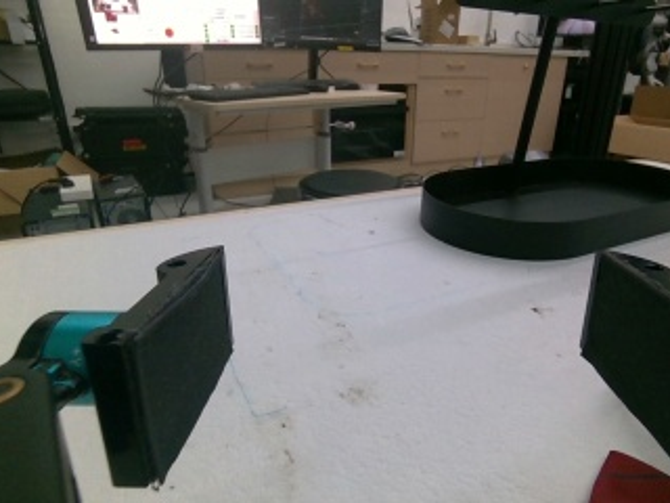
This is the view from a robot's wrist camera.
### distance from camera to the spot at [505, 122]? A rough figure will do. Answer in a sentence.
It's about 337cm away.

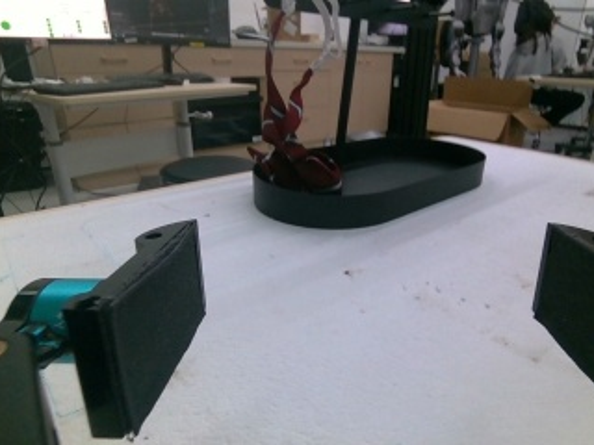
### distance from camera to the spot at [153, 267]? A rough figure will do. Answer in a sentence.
It's about 8cm away.

